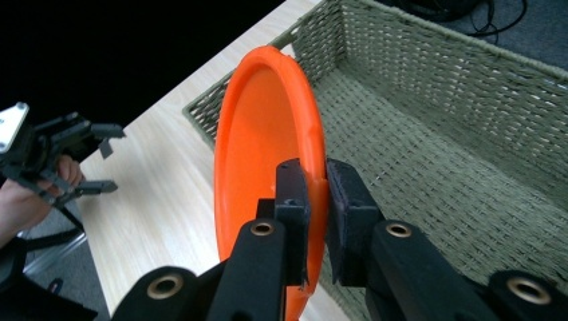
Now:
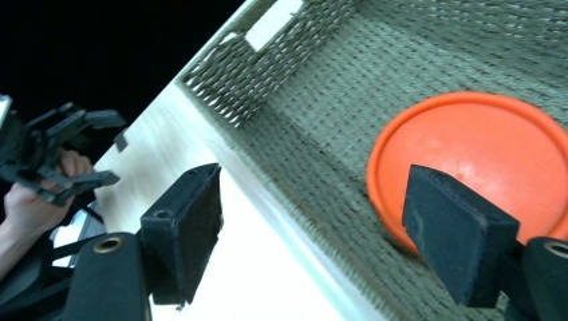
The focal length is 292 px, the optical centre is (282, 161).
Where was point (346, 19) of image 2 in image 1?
[327, 72]
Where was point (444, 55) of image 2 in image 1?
[400, 116]
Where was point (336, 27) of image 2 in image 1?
[319, 77]
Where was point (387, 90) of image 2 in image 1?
[356, 137]
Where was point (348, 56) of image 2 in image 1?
[327, 104]
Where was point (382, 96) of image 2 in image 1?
[351, 142]
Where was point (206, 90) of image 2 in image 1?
[206, 119]
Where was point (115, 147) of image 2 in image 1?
[100, 153]
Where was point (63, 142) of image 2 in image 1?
[64, 148]
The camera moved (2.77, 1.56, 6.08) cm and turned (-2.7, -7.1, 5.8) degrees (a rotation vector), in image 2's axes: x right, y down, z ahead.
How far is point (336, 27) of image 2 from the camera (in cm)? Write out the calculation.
In image 1: (319, 77)
Lens distortion: small
Corrected for the turn = (319, 77) rotated by (2.7, 7.1, -5.8) degrees = (348, 55)
Shift in y = 55 - 27 = 28 px
Pixels from centre = 55 - 161 = -106 px
Depth = (focal length * move down - pixels from centre * move ahead) / shift = (292 * 1.56 - (-106) * 6.08) / 28 = (455.52 - (-644.48)) / 28 = 1100 / 28 = 39.3 cm
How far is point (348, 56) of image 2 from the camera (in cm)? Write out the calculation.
In image 1: (327, 104)
Lens distortion: small
Corrected for the turn = (327, 104) rotated by (2.7, 7.1, -5.8) degrees = (359, 82)
Shift in y = 82 - 56 = 26 px
Pixels from centre = 82 - 161 = -79 px
Depth = (focal length * move down - pixels from centre * move ahead) / shift = (292 * 1.56 - (-79) * 6.08) / 26 = (455.52 - (-480.32)) / 26 = 935.84 / 26 = 36.0 cm
